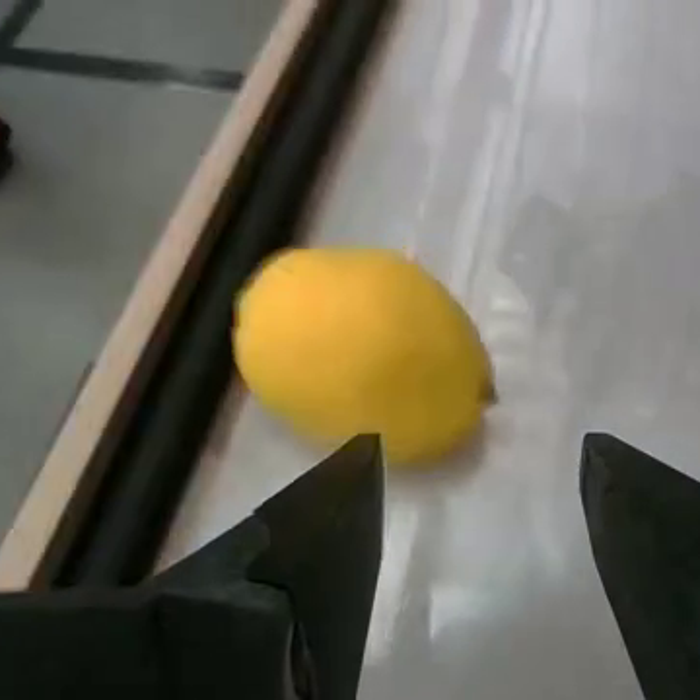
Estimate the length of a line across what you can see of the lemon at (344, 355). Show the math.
Physical size ≈ 6.2 cm
Edge pixels: (233, 350), (490, 362)
Size in pixels = √((490 − 233)² + (362 − 350)²) = 257 px
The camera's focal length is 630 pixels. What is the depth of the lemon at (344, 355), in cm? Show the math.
Depth = focal length × physical size ÷ size in pixels = 630 × 6.2 ÷ 257 = 15.2 cm
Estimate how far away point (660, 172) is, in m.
0.215
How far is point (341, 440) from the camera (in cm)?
14.9
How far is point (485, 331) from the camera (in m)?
0.190
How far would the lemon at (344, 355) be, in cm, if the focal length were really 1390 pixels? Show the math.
Depth = focal length × physical size ÷ size in pixels = 1390 × 6.2 ÷ 257 = 33.5 cm
